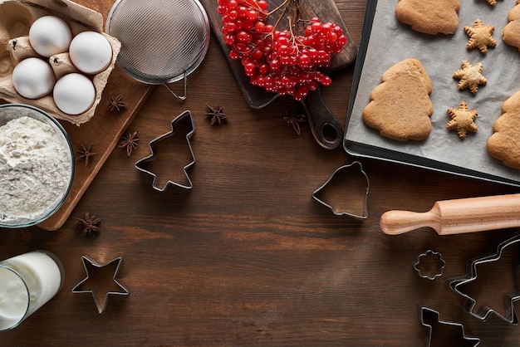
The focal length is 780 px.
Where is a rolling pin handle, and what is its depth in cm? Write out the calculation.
Pixel: (405, 221)
Edges: (380, 223), (435, 218)
Apparent size = √((435 - 380)² + (223 - 218)²) = 55 px
Real size ≈ 6.0 cm
Distance from the camera = focal length × real size / apparent size = 780 × 6.0 / 55 = 85.1 cm
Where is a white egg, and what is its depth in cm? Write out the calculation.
Pixel: (90, 52)
Edges: (73, 38), (107, 66)
Apparent size = √((107 - 73)² + (66 - 38)²) = 44 px
Real size ≈ 4.6 cm
Distance from the camera = focal length × real size / apparent size = 780 × 4.6 / 44 = 81.5 cm
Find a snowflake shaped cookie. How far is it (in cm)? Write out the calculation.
Pixel: (462, 119)
Edges: (460, 101), (465, 136)
Apparent size = √((465 - 460)² + (136 - 101)²) = 35 px
Real size ≈ 3.8 cm
Distance from the camera = focal length × real size / apparent size = 780 × 3.8 / 35 = 84.7 cm
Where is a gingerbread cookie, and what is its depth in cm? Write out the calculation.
Pixel: (401, 103)
Edges: (393, 139), (413, 58)
Apparent size = √((413 - 393)² + (139 - 58)²) = 83 px
Real size ≈ 9.0 cm
Distance from the camera = focal length × real size / apparent size = 780 × 9.0 / 83 = 84.6 cm
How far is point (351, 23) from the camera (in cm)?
87.4
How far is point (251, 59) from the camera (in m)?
0.845
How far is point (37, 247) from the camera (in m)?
0.878
